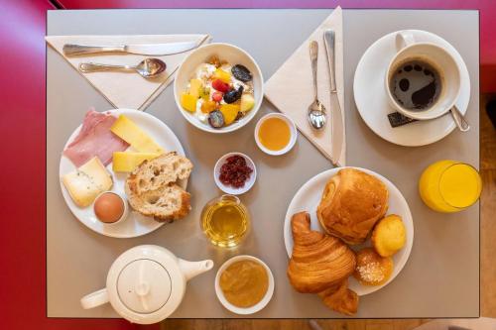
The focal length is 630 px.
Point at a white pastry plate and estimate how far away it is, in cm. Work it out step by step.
Location: (312, 201)
Opposite edges: (294, 196), (411, 247)
Apparent size = sqrt((411 - 294)**2 + (247 - 196)**2) = 128 px
Physical size ~ 20.4 cm
Depth = focal length * physical size / apparent size = 630 * 20.4 / 128 = 100.4 cm
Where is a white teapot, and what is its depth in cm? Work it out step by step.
Location: (146, 283)
Opposite edges: (82, 305), (212, 262)
Apparent size = sqrt((212 - 82)**2 + (305 - 262)**2) = 137 px
Physical size ~ 20.4 cm
Depth = focal length * physical size / apparent size = 630 * 20.4 / 137 = 93.8 cm
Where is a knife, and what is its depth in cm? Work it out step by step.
Location: (334, 99)
Opposite edges: (329, 30), (339, 165)
Apparent size = sqrt((339 - 329)**2 + (165 - 30)**2) = 135 px
Physical size ~ 22.0 cm
Depth = focal length * physical size / apparent size = 630 * 22.0 / 135 = 102.7 cm
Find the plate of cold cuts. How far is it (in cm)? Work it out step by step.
Location: (100, 166)
Opposite edges: (87, 226), (133, 110)
Apparent size = sqrt((133 - 87)**2 + (226 - 110)**2) = 125 px
Physical size ~ 20.1 cm
Depth = focal length * physical size / apparent size = 630 * 20.1 / 125 = 101.3 cm
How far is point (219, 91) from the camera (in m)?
0.99
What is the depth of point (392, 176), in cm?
102.6
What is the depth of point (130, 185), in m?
0.99
